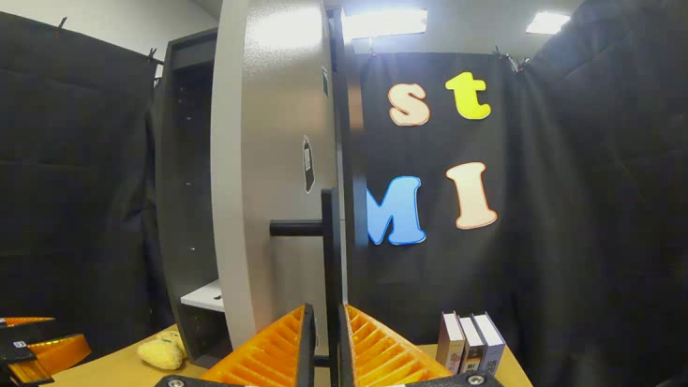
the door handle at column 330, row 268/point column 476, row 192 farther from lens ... Point column 476, row 192
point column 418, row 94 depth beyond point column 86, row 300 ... 0.45 m
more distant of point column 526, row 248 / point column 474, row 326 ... Point column 526, row 248
